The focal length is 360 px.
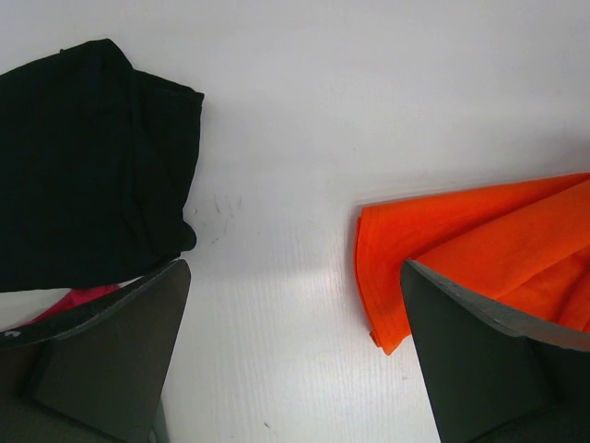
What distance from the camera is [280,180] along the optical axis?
0.325 m

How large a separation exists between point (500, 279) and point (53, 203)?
38.2cm

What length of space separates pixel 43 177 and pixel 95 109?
70 mm

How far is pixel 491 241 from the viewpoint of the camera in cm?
31.2

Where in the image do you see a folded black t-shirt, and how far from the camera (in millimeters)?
(83, 157), 295 millimeters

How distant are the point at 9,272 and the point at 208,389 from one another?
0.196 meters

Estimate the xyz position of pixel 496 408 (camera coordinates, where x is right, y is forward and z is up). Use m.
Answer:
(0.044, 0.079, -0.040)

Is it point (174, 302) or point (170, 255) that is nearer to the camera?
point (174, 302)

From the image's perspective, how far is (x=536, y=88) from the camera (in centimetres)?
32.7

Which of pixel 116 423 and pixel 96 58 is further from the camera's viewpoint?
pixel 96 58

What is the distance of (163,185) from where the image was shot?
0.302 m

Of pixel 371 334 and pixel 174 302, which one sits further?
pixel 371 334

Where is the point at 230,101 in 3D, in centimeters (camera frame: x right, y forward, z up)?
(-5.9, 32.2, 11.2)

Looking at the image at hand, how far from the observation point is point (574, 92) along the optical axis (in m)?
0.328

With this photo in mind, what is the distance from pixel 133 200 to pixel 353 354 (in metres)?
0.236

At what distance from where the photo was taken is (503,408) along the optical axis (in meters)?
0.076

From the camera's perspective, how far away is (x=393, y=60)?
1.063ft

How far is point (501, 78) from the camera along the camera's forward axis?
1.071 ft
